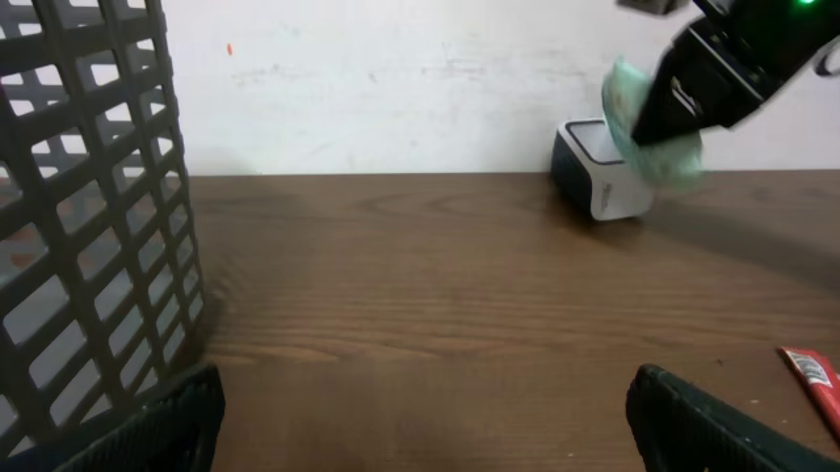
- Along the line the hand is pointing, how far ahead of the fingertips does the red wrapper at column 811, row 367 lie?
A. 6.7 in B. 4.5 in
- A
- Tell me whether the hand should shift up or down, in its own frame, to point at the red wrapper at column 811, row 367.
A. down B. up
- A
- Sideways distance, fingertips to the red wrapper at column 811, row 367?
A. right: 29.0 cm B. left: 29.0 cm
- A
